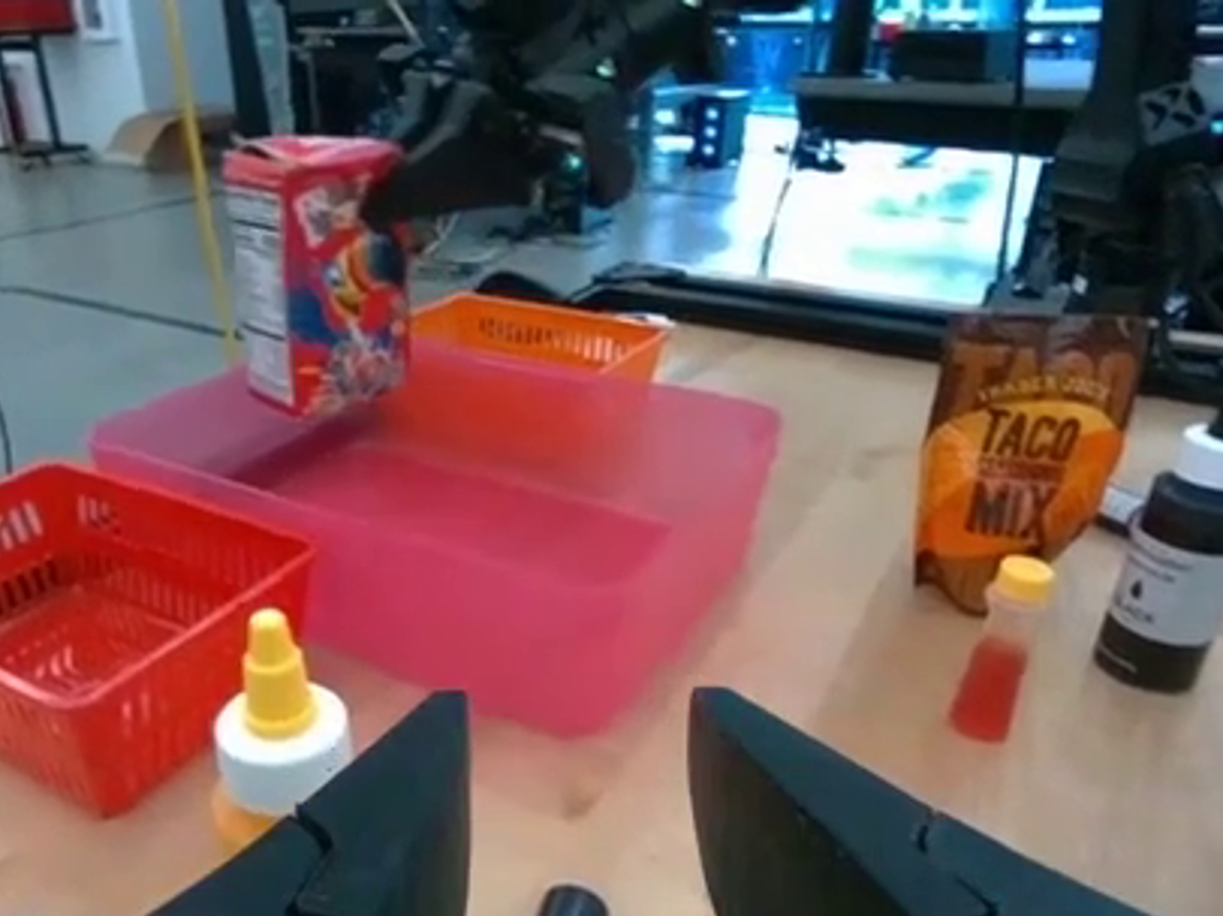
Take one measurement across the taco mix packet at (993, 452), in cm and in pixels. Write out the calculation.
Real size ≈ 7.2 cm
Opposite edges: (924, 437), (1107, 477)
Size in pixels = √((1107 - 924)² + (477 - 437)²) = 187 px
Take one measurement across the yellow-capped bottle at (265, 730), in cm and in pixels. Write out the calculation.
Real size ≈ 2.7 cm
Opposite edges: (215, 729), (347, 734)
Size in pixels = √((347 - 215)² + (734 - 729)²) = 132 px
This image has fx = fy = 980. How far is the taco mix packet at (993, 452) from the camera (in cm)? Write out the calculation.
Distance from the camera = focal length · real size / size in pixels = 980 · 7.2 / 187 = 37.7 cm
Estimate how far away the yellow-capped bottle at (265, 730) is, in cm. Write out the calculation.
Distance from the camera = focal length · real size / size in pixels = 980 · 2.7 / 132 = 20.0 cm
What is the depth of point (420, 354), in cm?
52.6
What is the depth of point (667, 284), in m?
0.813
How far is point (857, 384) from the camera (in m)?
0.650
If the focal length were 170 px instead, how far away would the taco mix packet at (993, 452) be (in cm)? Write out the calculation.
Distance from the camera = focal length · real size / size in pixels = 170 · 7.2 / 187 = 6.5 cm
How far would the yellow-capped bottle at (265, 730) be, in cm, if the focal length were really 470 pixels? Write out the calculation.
Distance from the camera = focal length · real size / size in pixels = 470 · 2.7 / 132 = 9.6 cm
